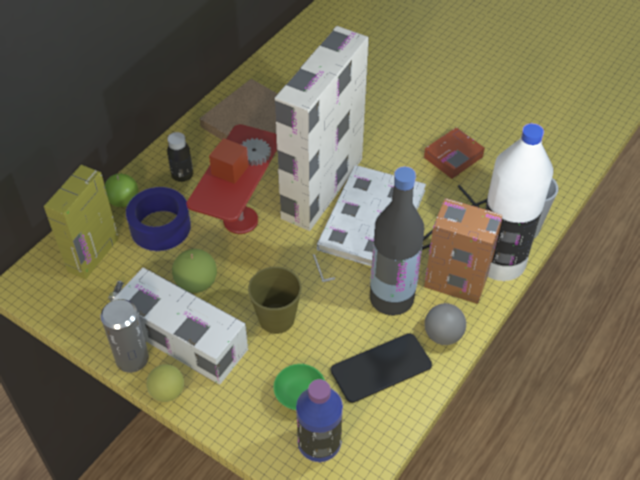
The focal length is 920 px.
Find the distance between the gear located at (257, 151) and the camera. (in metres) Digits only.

1.54

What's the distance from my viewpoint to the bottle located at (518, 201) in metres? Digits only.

1.40

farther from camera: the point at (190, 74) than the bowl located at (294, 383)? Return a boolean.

true

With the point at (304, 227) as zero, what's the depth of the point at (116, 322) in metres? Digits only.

-0.28

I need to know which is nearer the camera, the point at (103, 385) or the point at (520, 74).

point at (520, 74)

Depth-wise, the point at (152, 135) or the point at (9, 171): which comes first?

point at (9, 171)

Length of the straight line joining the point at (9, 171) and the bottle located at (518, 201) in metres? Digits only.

0.85

